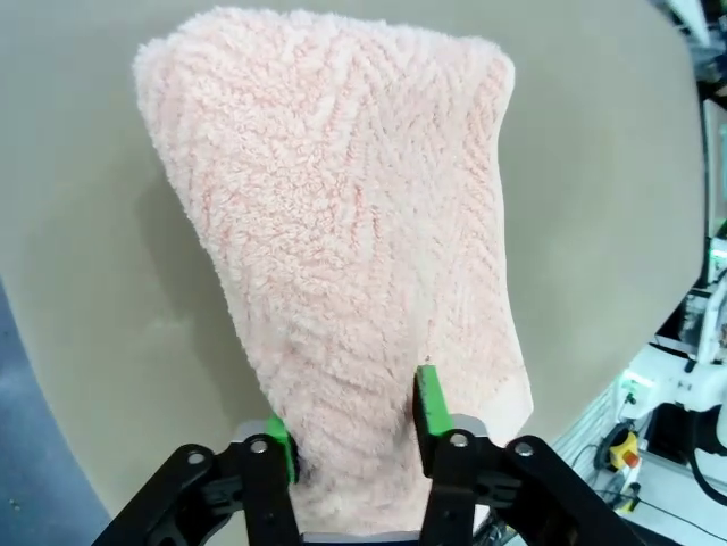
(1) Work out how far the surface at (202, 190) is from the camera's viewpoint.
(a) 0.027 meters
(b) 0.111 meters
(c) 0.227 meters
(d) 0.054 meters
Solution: (b)
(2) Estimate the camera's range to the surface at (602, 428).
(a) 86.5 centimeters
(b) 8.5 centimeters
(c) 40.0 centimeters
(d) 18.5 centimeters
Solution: (a)
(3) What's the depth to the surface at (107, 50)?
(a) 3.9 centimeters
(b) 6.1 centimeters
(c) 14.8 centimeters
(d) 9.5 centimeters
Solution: (c)
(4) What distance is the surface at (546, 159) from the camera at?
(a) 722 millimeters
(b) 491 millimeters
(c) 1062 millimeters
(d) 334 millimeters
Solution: (d)
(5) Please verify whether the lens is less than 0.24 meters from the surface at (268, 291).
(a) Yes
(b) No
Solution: (a)
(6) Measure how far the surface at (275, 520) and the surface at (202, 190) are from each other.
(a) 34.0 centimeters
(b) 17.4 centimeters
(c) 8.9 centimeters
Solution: (c)
